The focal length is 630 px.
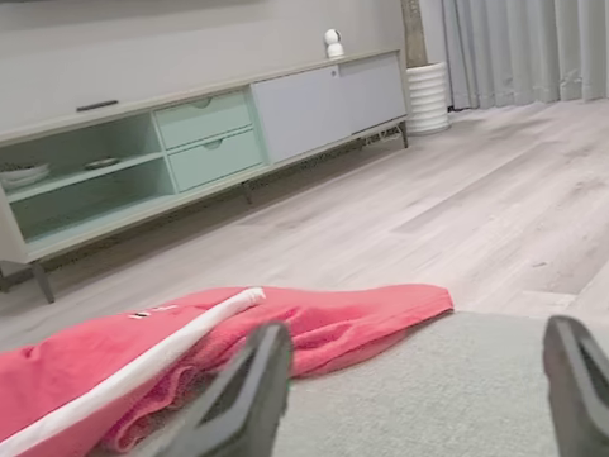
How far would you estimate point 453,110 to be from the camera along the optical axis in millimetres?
4244

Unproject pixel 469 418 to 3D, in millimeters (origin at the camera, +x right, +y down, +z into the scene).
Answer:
(89, 104, 324)

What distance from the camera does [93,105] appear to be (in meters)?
2.487

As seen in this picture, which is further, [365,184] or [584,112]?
[584,112]

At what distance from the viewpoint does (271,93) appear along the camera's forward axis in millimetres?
2604

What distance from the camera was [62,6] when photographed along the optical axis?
2.418m

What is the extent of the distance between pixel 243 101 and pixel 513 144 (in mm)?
1225

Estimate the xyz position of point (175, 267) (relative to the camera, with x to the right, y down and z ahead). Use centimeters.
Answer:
(-41.0, 13.2, 211.1)

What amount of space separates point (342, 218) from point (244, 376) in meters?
2.161

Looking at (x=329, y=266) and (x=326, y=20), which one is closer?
(x=329, y=266)

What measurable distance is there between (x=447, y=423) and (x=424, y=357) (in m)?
0.089

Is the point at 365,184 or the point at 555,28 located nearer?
the point at 365,184

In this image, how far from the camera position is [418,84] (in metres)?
3.464

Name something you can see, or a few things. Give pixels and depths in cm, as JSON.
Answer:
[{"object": "TV cabinet", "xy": [167, 152], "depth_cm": 232.4}, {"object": "garment", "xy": [103, 390], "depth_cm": 38.7}]

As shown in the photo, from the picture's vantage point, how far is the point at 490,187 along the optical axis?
2.210m

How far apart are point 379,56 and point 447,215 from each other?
1363mm

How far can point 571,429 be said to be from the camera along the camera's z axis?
0.267ft

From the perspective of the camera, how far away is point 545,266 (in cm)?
143.0
